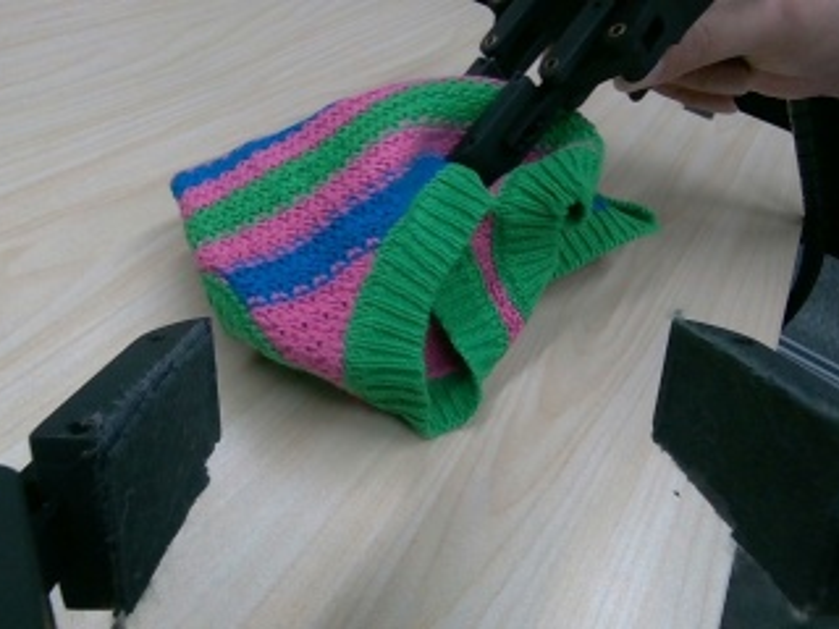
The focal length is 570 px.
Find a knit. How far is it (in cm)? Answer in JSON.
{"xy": [378, 263], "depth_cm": 17.0}
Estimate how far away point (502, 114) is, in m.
0.192
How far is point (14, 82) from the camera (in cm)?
28.3
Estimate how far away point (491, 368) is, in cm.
19.2
